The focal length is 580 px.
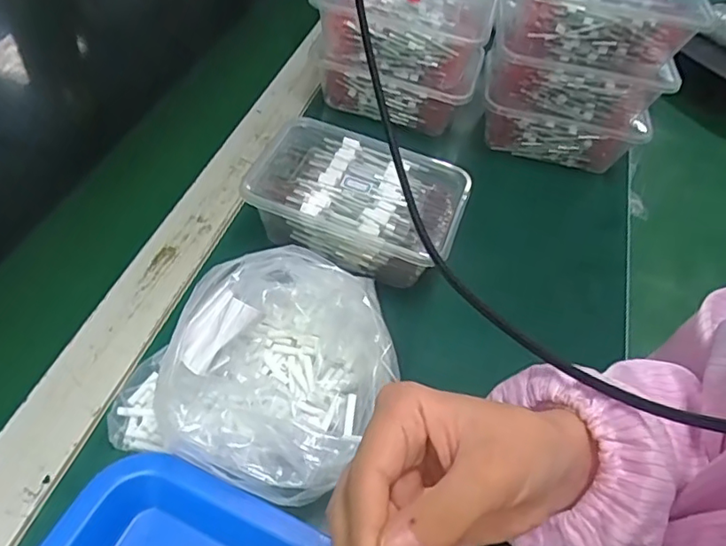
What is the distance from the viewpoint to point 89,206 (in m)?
1.206

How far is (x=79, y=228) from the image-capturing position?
1.206 m

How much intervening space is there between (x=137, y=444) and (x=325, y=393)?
0.123 meters

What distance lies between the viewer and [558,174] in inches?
23.92

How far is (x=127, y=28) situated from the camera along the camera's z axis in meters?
1.115

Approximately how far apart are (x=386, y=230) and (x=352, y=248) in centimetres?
3.1

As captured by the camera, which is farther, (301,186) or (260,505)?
(301,186)

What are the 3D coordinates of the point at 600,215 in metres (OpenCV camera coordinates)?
(0.246, -0.059, 0.597)

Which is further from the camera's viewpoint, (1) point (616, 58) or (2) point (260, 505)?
(1) point (616, 58)

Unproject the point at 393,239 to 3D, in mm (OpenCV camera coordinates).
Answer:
(23, -25, 439)

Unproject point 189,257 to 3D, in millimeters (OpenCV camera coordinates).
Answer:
(-142, -13, 472)

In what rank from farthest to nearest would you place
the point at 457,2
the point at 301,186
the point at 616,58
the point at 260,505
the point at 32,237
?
the point at 32,237, the point at 457,2, the point at 616,58, the point at 301,186, the point at 260,505

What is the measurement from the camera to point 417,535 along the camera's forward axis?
18.9 cm

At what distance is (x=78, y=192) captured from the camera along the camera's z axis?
1190 mm

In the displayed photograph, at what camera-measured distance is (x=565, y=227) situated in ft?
1.964

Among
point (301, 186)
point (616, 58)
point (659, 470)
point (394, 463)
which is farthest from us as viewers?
point (616, 58)

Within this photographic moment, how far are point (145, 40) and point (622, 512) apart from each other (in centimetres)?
118.4

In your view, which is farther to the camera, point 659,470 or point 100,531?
point 100,531

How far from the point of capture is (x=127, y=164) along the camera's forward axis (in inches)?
47.36

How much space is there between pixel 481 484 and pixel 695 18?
45.4 cm

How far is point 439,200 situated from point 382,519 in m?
0.322

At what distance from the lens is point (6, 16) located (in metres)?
1.030

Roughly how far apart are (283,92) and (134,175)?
0.691 m
